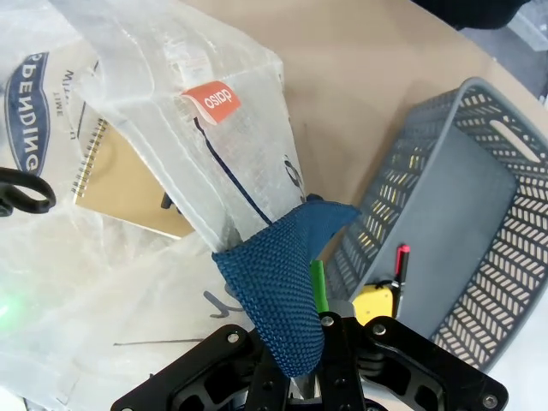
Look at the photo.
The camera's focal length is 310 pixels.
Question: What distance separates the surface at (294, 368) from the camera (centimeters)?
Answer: 8.2 cm

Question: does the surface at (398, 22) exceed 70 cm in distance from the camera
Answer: No

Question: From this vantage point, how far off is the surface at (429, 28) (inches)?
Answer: 11.9 in

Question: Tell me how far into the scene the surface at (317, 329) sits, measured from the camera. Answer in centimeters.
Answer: 9.3 cm

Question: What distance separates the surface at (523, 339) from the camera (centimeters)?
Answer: 35.7 cm

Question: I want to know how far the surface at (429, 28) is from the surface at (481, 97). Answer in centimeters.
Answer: 15.5 cm

